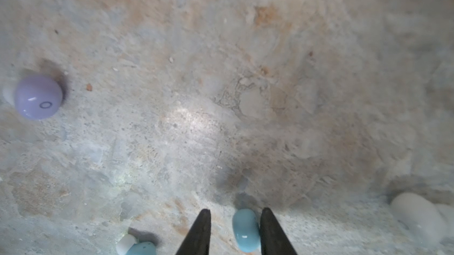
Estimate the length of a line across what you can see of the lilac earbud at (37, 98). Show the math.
True size: about 2.0 cm
Opposite edges: (31, 119), (44, 75)
Apparent size = sqrt((44 - 31)^2 + (119 - 75)^2) = 46 px
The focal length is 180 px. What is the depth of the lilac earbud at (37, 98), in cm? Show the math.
Depth = focal length * true size / apparent size = 180 * 2.0 / 46 = 7.8 cm
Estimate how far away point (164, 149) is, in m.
0.096
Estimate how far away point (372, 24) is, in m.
0.063
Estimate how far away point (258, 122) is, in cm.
8.3
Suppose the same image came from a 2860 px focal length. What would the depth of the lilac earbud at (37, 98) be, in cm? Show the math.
Depth = focal length * true size / apparent size = 2860 * 2.0 / 46 = 124.3 cm
